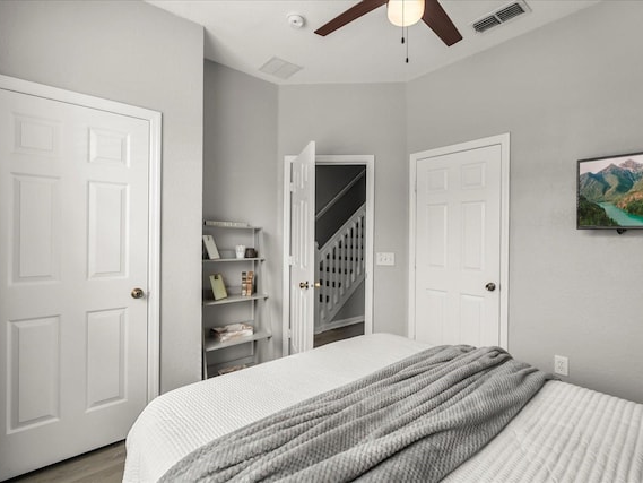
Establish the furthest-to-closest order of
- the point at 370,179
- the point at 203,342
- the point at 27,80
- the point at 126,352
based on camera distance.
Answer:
the point at 370,179, the point at 203,342, the point at 126,352, the point at 27,80

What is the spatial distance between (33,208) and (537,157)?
3206mm

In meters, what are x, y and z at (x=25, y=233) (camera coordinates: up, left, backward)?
(0.04, 1.58, -1.81)

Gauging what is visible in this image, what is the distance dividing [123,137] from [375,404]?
6.87 feet

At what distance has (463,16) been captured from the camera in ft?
7.45

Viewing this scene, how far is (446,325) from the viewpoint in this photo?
294 centimetres

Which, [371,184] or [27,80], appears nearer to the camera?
[27,80]

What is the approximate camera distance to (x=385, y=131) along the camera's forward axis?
127 inches

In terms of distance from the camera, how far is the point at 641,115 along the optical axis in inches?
77.0

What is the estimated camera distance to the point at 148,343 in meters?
2.20

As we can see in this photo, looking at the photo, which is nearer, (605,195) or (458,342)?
(605,195)

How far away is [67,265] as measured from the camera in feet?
6.31

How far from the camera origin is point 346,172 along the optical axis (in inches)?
202

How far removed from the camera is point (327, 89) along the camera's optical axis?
3236mm

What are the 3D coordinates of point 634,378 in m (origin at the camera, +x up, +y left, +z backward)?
(-0.82, -1.87, -1.96)

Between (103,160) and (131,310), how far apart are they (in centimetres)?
94

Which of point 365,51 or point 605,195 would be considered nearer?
point 605,195

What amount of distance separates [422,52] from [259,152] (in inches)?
64.8

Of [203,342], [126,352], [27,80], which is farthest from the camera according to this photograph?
[203,342]

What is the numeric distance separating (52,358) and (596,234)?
3.35m

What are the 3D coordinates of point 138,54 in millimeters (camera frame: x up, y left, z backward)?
(1196, 1172, -2156)

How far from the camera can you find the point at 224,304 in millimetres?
2928

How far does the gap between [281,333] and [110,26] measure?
262cm
